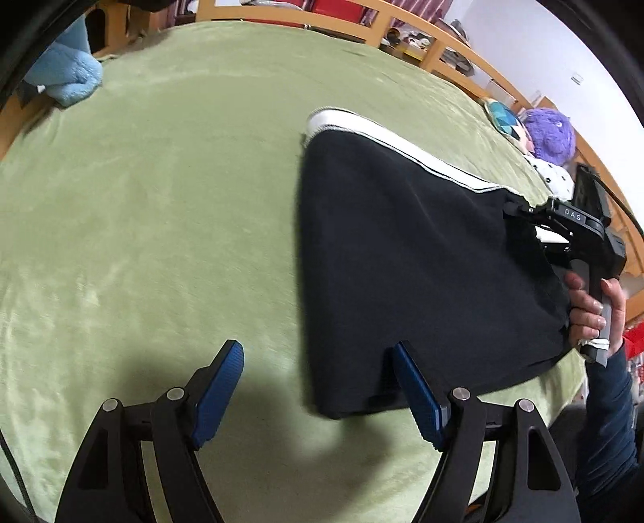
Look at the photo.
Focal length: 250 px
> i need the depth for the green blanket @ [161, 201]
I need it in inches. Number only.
6.2
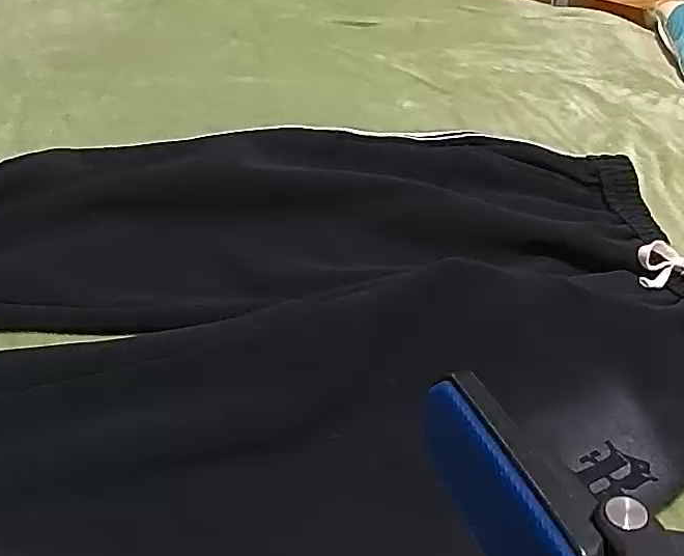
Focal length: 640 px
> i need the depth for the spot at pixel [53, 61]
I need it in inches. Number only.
27.9
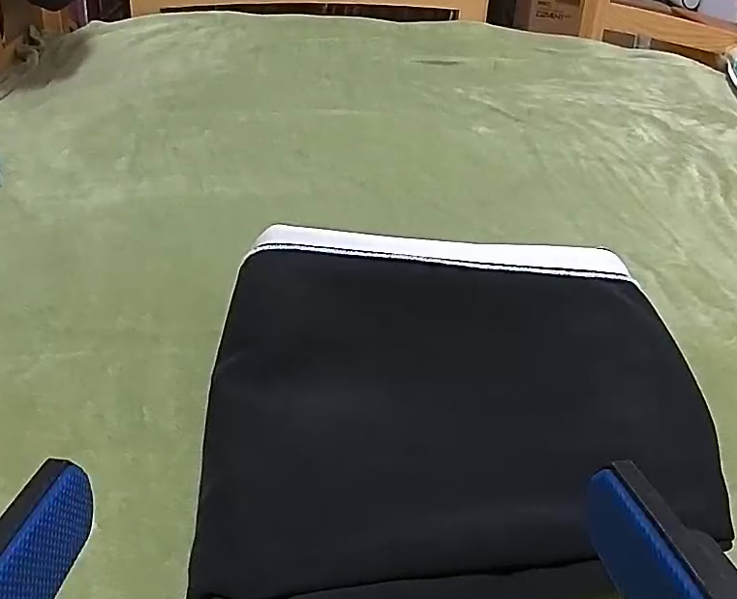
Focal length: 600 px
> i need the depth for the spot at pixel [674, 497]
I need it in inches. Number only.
12.3
